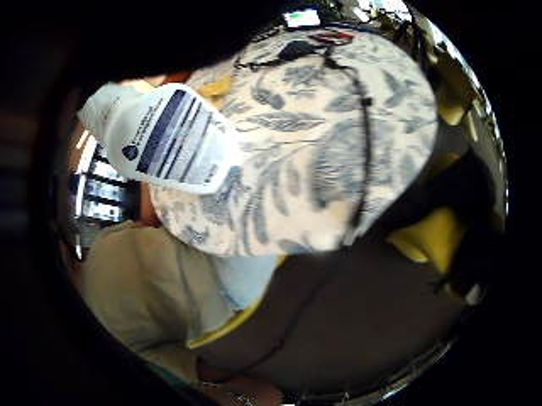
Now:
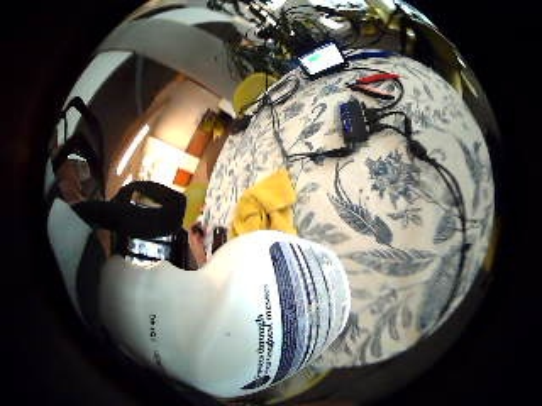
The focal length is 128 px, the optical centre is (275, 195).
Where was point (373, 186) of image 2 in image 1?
[283, 79]
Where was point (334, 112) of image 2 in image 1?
[285, 47]
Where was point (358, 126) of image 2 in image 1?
[292, 51]
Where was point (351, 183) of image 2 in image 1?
[269, 79]
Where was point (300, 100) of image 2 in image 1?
[270, 41]
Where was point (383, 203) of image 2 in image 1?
[285, 87]
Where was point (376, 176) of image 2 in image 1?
[289, 74]
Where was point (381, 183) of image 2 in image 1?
[290, 77]
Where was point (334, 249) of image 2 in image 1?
[238, 116]
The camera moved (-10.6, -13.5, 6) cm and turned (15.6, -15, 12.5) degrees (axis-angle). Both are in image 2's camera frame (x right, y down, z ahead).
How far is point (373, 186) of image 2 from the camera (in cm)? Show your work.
Same point in image 1: (283, 79)
Lens distortion: too large to triangulate
Depth ≈ 14.4 cm
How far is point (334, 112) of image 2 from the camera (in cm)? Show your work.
Same point in image 1: (285, 47)
Lens distortion: too large to triangulate
Depth ≈ 21.0 cm
